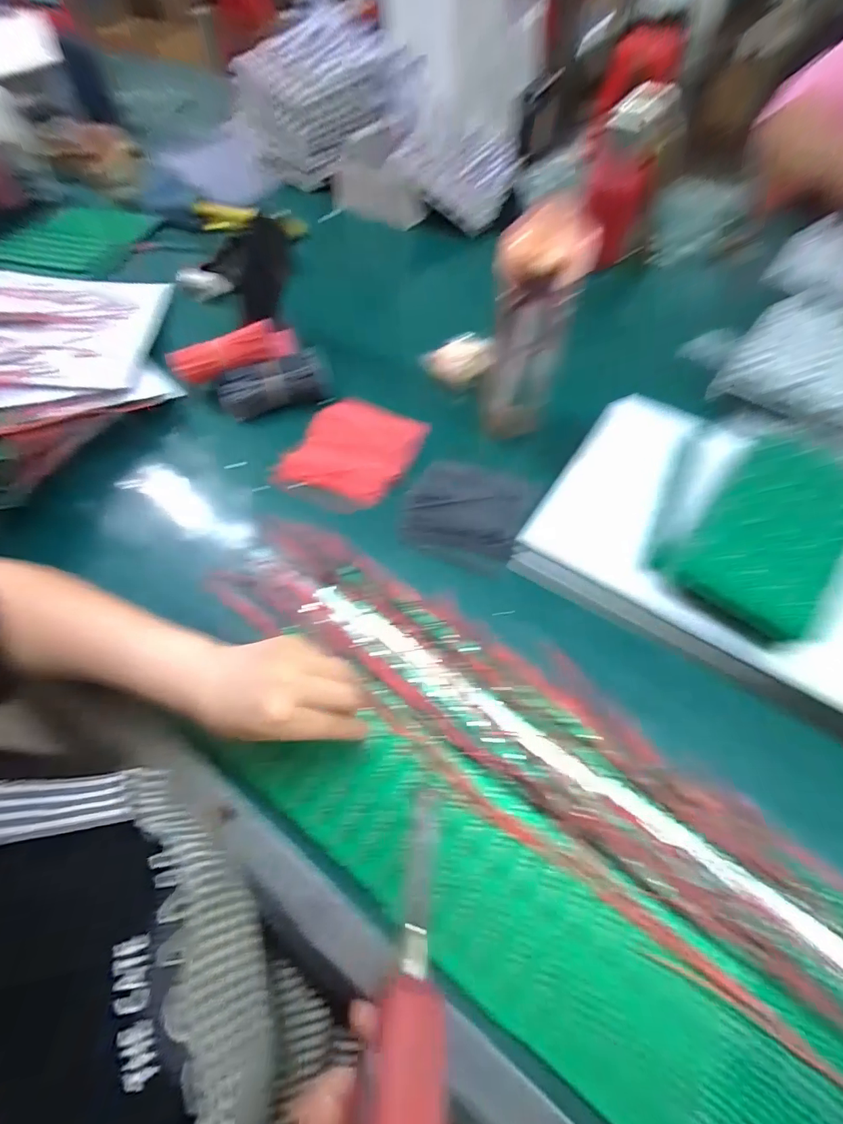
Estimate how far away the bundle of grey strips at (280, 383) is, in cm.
53.8
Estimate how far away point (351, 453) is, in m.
0.50
